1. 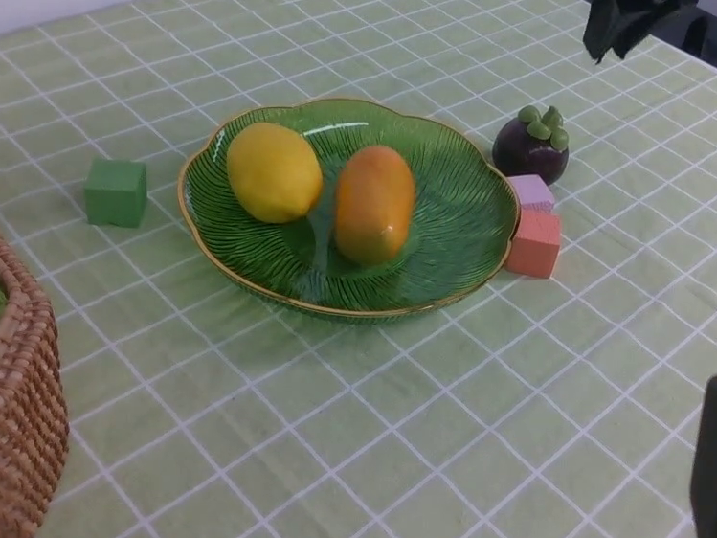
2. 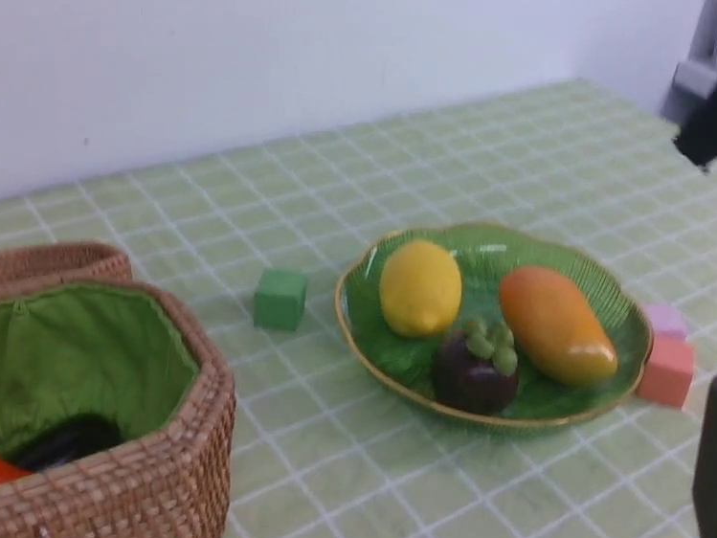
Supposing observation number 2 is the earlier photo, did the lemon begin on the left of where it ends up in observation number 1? No
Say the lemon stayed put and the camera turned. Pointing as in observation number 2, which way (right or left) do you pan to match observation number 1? Right
